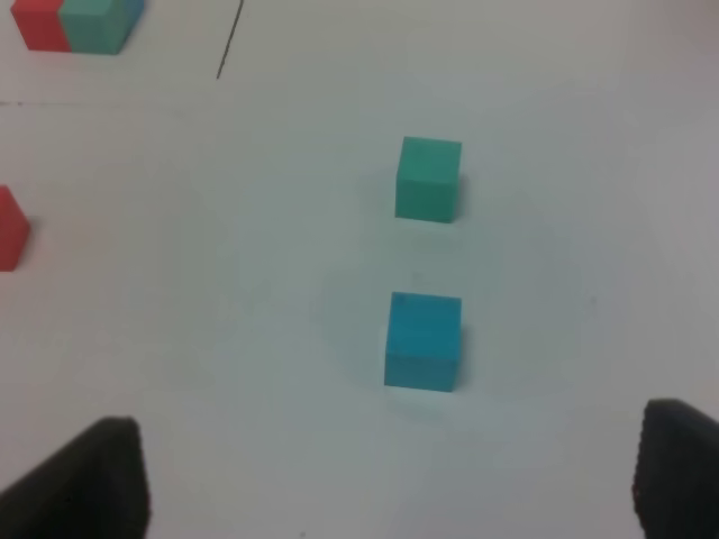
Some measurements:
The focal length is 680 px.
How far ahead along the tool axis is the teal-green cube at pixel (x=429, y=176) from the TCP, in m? about 0.353m
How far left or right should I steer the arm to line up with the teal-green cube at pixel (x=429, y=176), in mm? 54mm right
